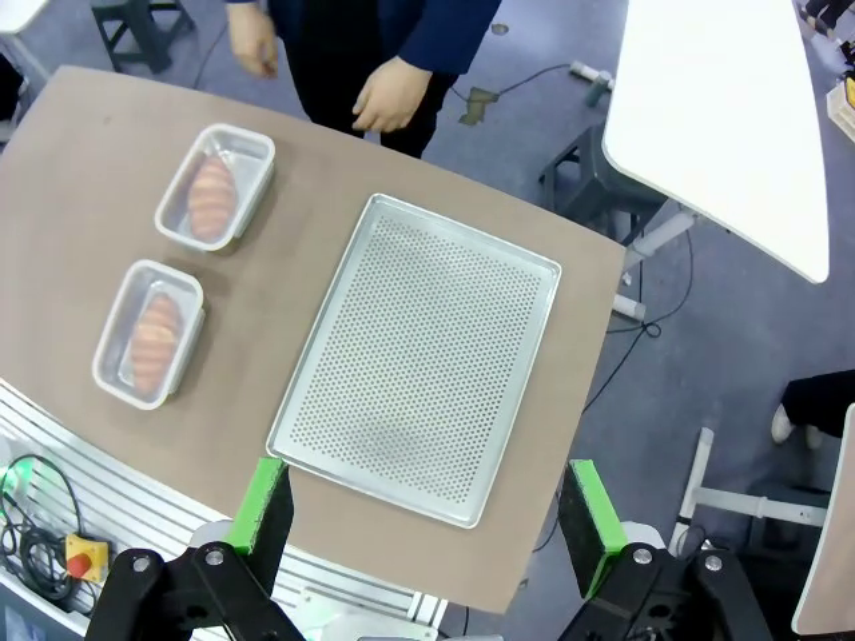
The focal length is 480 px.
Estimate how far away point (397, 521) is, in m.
0.628
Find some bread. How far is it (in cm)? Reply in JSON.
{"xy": [211, 199], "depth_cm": 67.5}
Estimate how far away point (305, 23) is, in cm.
66.0
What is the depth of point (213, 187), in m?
0.677
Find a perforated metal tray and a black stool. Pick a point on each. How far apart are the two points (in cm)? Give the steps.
Perforated metal tray: at (402, 399), depth ≈ 65.7 cm
Black stool: at (147, 36), depth ≈ 145.5 cm
Gap across the image ≈ 168.2 cm
Depth gap = 145.5 - 65.7 = 79.8 cm
Straight-line distance = √(gap across the image² + depth gap²) = √(168.2² + 79.8²) = 186.2 cm
